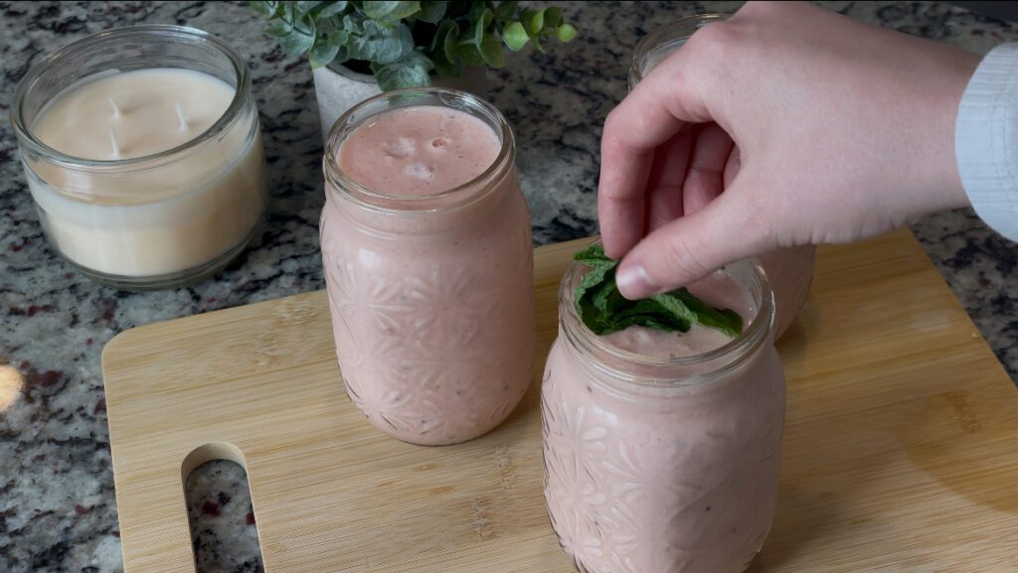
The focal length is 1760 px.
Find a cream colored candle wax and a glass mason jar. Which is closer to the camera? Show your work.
Cream colored candle wax: pixel (159, 185), depth ~ 73.3 cm
Glass mason jar: pixel (430, 286), depth ~ 64.5 cm
Compare the depths: 64.5 < 73.3
Answer: glass mason jar
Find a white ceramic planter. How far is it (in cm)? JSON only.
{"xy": [364, 85], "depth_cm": 76.9}
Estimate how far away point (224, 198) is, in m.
0.75
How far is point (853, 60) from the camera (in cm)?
56.2
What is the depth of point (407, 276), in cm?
64.4
